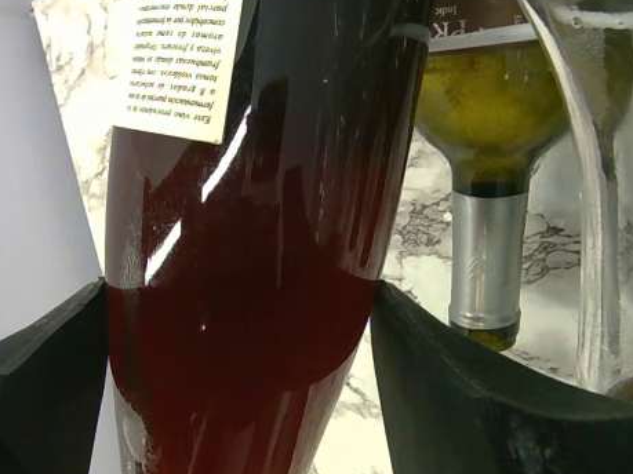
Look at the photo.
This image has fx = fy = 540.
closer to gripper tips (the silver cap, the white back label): The white back label
